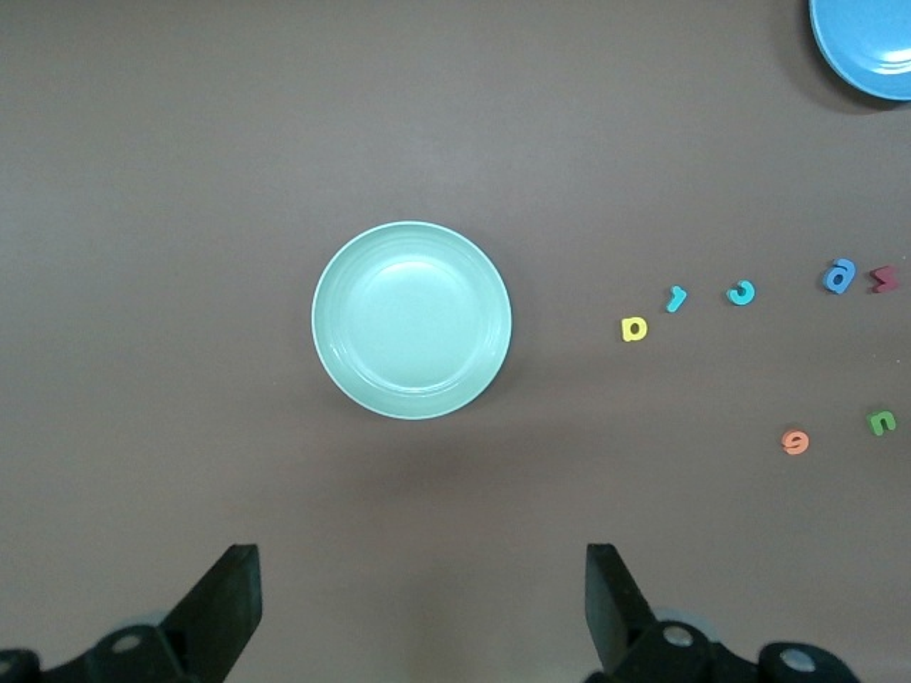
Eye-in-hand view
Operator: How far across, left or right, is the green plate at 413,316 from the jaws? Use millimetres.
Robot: Should be 38 millimetres to the left.
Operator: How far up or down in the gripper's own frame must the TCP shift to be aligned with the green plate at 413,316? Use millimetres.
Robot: Move 59 millimetres up.
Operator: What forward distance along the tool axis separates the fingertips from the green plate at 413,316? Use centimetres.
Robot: Still 40.6 centimetres.
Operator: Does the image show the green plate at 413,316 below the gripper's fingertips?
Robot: No.
